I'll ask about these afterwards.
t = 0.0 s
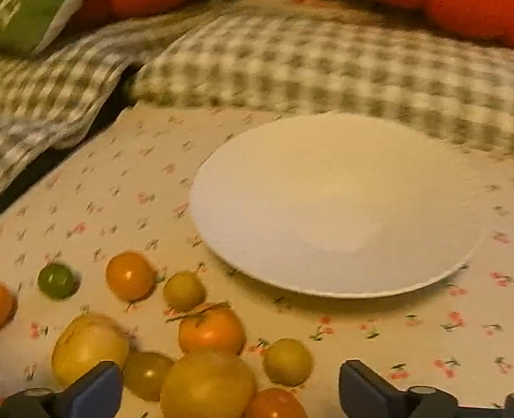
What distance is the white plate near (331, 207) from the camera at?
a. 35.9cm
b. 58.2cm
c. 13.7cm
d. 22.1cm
a. 35.9cm
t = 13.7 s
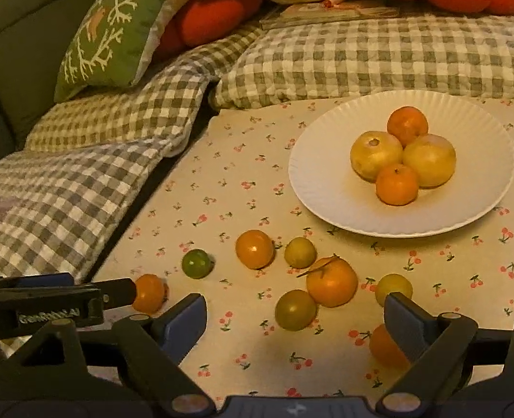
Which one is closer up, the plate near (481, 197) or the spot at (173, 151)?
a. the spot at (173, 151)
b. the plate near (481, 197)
b. the plate near (481, 197)
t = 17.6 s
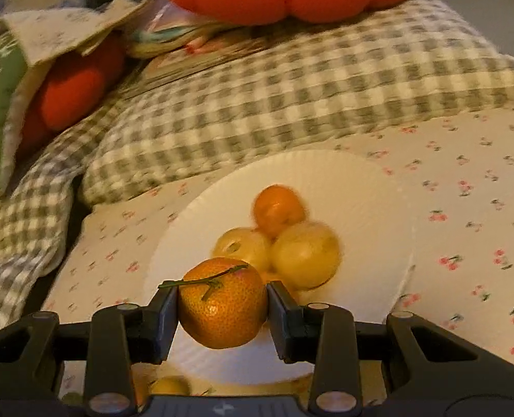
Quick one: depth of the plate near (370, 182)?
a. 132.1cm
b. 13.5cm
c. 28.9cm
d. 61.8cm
c. 28.9cm
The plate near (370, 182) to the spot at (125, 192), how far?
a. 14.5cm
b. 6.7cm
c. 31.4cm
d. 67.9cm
c. 31.4cm
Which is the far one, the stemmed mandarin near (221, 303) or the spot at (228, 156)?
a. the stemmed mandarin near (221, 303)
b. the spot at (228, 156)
b. the spot at (228, 156)
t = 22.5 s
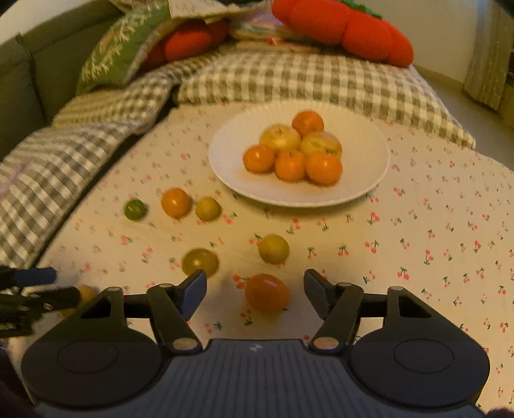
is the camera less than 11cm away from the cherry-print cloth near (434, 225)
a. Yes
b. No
b. No
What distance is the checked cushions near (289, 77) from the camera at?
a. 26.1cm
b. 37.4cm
b. 37.4cm
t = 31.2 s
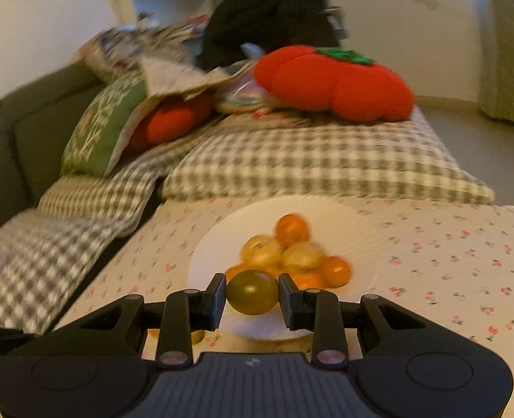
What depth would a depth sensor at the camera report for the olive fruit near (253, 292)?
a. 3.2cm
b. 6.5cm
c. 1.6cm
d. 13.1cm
d. 13.1cm
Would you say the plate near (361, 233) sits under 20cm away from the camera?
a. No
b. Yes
a. No
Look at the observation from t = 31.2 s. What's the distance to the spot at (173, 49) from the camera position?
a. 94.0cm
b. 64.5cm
a. 94.0cm
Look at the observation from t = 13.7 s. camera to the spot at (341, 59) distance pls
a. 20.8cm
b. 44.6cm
b. 44.6cm
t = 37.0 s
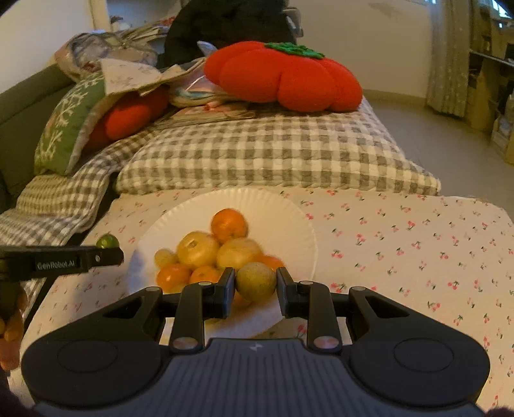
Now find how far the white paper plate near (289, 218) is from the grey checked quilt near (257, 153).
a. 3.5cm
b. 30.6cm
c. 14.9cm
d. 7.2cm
c. 14.9cm
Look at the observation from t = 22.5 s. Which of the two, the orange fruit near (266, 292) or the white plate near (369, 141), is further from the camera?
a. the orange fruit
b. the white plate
b. the white plate
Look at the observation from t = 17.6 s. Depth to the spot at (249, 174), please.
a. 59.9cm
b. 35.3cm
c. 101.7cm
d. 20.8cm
b. 35.3cm
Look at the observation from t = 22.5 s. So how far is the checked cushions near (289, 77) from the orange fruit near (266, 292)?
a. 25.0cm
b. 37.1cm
b. 37.1cm
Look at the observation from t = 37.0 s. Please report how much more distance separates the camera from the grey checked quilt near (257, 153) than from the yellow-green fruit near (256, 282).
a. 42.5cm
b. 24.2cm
b. 24.2cm
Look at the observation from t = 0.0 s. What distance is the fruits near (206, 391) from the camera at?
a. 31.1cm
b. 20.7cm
b. 20.7cm
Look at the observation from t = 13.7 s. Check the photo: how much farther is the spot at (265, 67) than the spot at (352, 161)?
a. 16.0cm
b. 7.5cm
a. 16.0cm
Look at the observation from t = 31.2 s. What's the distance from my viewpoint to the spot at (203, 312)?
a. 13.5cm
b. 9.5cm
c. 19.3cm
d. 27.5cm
b. 9.5cm
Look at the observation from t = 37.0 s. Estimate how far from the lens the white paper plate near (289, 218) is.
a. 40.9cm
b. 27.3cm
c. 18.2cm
b. 27.3cm
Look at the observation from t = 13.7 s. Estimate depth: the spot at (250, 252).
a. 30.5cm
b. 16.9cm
a. 30.5cm
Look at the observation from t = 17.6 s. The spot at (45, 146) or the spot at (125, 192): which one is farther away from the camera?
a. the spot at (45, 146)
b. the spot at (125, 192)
a. the spot at (45, 146)
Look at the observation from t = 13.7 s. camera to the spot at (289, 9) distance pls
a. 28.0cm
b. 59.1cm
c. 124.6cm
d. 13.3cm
b. 59.1cm
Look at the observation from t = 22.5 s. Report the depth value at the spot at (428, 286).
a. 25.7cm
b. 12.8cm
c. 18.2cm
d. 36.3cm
c. 18.2cm
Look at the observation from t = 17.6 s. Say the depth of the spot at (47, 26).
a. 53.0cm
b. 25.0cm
a. 53.0cm
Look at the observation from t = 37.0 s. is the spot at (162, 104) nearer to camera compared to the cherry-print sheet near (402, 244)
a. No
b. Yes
a. No
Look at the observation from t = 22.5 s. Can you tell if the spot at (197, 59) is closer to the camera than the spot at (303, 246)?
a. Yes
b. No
b. No
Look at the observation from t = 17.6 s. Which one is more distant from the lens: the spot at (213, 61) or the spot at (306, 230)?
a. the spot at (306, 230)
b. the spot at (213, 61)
b. the spot at (213, 61)
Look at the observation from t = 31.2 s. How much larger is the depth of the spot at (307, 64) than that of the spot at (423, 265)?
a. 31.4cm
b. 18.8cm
b. 18.8cm
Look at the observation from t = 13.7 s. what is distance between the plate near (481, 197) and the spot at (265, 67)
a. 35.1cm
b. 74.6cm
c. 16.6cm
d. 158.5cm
a. 35.1cm
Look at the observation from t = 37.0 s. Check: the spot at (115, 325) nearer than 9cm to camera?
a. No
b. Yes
b. Yes
